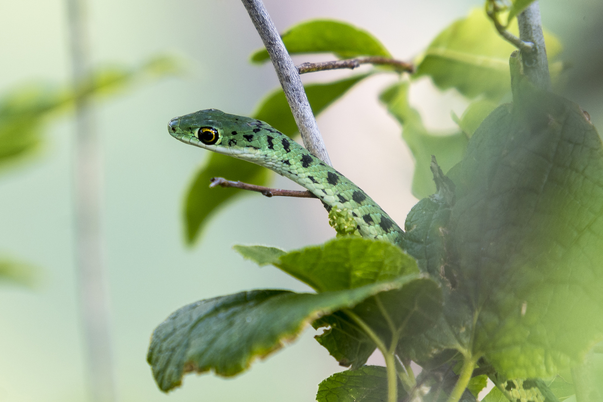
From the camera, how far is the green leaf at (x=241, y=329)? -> approximately 140 millimetres
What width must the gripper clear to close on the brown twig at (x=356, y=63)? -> approximately 3 millimetres
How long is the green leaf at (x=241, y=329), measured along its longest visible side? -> approximately 60 millimetres
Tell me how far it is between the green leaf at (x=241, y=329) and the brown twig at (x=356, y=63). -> approximately 101 millimetres
